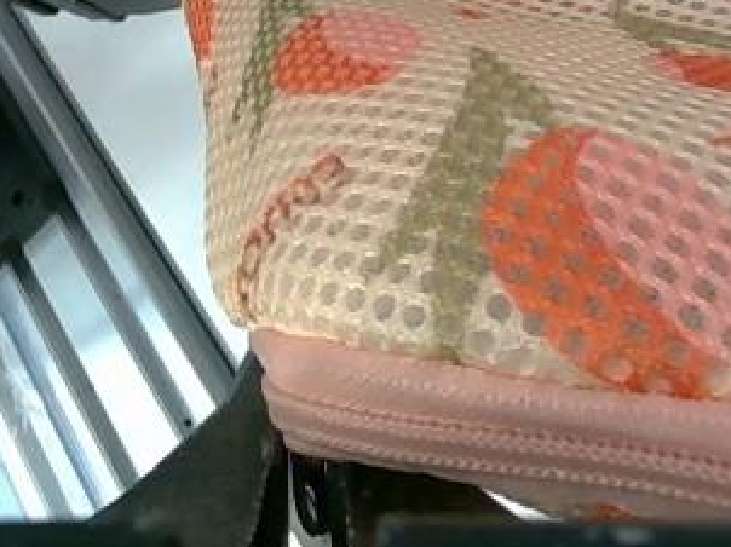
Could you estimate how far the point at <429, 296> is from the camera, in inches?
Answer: Estimated at 3.6 in.
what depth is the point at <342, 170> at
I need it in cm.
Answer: The point at <342, 170> sits about 10.3 cm away.
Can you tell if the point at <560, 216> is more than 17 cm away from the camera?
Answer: no
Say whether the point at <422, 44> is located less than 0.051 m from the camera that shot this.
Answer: no
